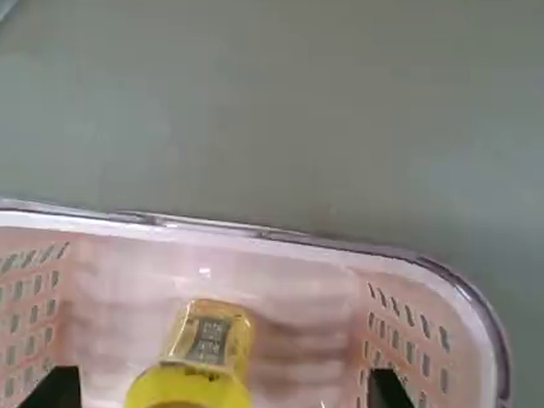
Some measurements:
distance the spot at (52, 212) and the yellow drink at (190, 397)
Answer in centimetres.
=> 10.5 centimetres.
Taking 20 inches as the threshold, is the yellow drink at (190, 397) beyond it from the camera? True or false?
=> False.
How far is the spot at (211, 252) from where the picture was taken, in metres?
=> 0.385 metres.
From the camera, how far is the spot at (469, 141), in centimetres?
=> 40.1 centimetres.
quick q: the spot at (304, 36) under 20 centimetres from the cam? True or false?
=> False.
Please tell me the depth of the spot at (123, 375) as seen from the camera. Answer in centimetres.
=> 38.8 centimetres.
